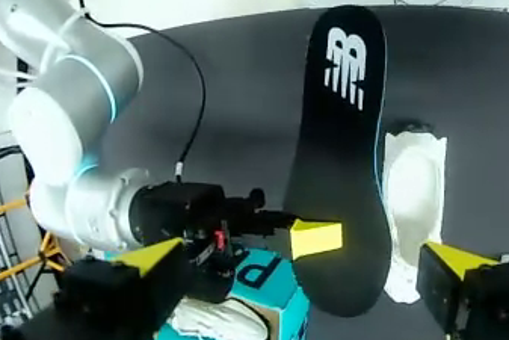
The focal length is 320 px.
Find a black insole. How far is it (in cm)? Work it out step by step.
Position in the image: (333, 186)
Edge pixels: (294, 162), (378, 160)
Apparent size = √((378 - 294)² + (162 - 160)²) = 84 px
Actual size ≈ 6.3 cm
Distance from the camera = focal length × actual size / apparent size = 320 × 6.3 / 84 = 24.0 cm
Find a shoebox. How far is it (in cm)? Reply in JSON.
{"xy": [266, 284], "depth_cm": 45.6}
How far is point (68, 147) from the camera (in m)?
0.262
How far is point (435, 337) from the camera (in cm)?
48.9
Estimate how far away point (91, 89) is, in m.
0.282
